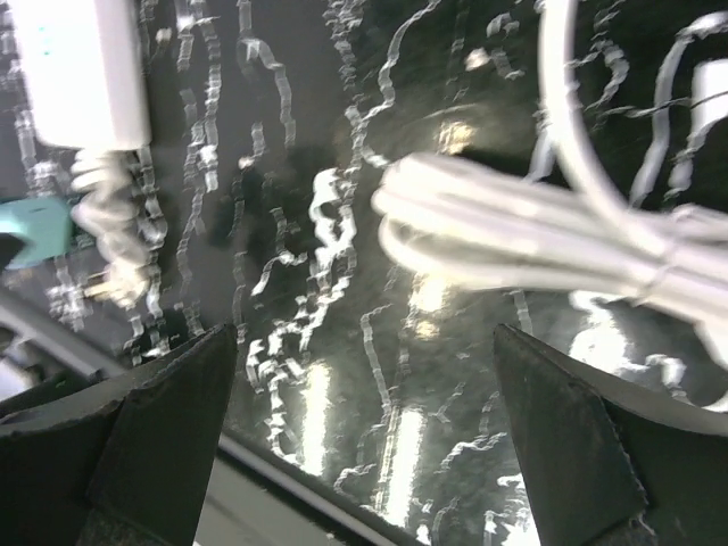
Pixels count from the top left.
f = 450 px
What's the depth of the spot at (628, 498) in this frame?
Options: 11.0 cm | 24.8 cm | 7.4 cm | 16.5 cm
7.4 cm
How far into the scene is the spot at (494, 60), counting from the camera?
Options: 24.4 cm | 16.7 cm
16.7 cm
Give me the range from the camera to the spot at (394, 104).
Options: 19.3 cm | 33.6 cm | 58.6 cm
19.3 cm
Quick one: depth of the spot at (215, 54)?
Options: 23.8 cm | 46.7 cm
23.8 cm
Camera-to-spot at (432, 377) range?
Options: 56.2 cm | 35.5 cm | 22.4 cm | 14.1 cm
22.4 cm
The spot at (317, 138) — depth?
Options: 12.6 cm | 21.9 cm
21.9 cm
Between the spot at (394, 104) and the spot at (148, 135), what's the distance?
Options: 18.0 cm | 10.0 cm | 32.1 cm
18.0 cm
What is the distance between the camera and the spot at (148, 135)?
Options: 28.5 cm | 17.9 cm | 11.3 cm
28.5 cm
